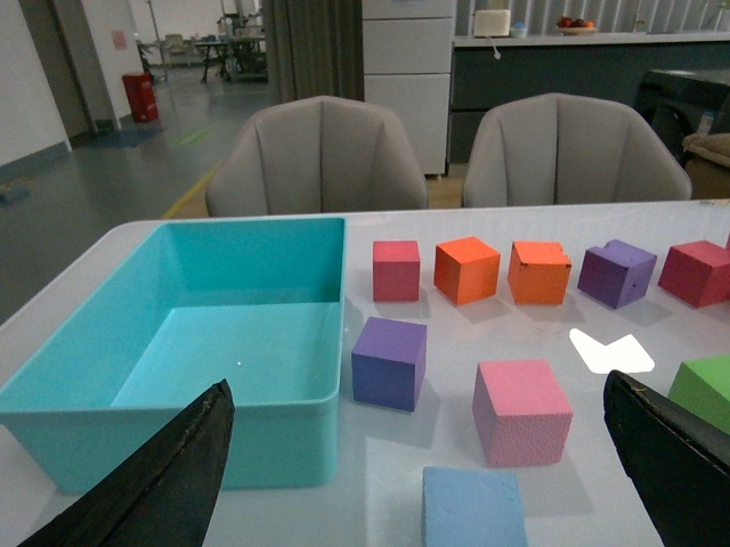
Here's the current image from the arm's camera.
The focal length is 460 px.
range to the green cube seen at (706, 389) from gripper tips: 376 mm
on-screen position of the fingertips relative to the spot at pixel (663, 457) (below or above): above
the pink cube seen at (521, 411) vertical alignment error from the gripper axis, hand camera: down: 186 mm
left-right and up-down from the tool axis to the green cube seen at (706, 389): right: 265 mm and down: 187 mm
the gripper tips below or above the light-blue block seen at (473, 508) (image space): above
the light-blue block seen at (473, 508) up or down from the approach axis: down
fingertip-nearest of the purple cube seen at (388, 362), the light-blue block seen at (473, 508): the light-blue block
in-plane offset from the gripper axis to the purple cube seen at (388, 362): right: 12 mm and down: 191 mm
